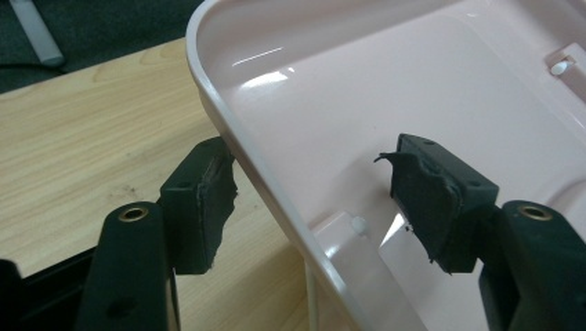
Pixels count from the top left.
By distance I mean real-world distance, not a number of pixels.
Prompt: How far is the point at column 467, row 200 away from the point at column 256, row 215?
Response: 160 millimetres

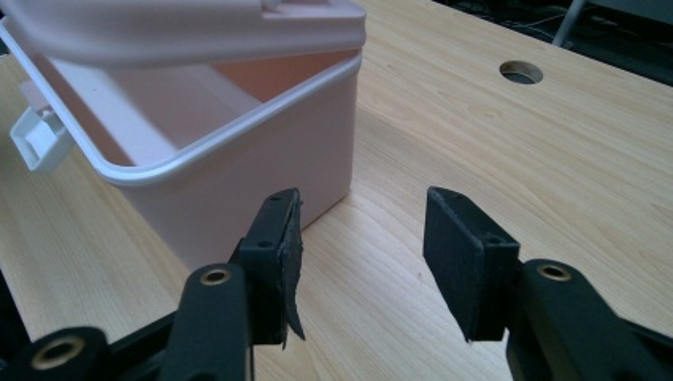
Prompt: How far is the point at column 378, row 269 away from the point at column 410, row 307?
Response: 35 millimetres

